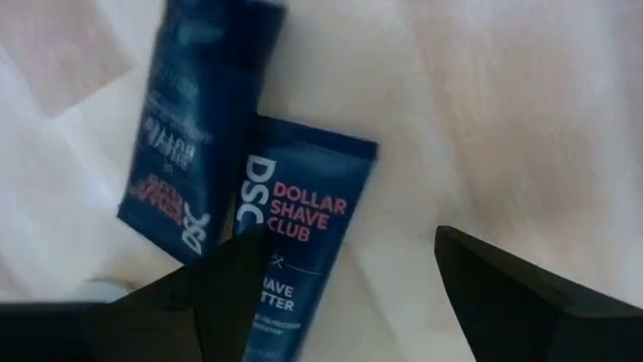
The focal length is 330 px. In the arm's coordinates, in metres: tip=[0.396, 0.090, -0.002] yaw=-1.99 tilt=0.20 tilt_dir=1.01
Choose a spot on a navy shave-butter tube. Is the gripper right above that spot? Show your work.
Navy shave-butter tube: pixel (217, 33)
Going straight down, the gripper lands at: (356, 228)
Offset right in the picture ~ -0.034 m
Offset up in the picture ~ 0.061 m
Picture right, in the arm's axes = (cos(yaw), sin(yaw)) = (cos(-1.99), sin(-1.99)) = (-0.407, -0.913)
Picture up, in the arm's axes = (-sin(yaw), cos(yaw)) = (0.913, -0.407)
Move = offset right * picture right + offset up * picture up = -0.034 * (-0.407, -0.913) + 0.061 * (0.913, -0.407) = (0.070, 0.006) m
Target = tip + move = (0.396, 0.090) + (0.070, 0.006) = (0.466, 0.096) m
Distance to move = sqrt(0.070**2 + 0.006**2) = 0.070 m
Lined up (within 0.02 m)? 0.070 >= 0.02, so no
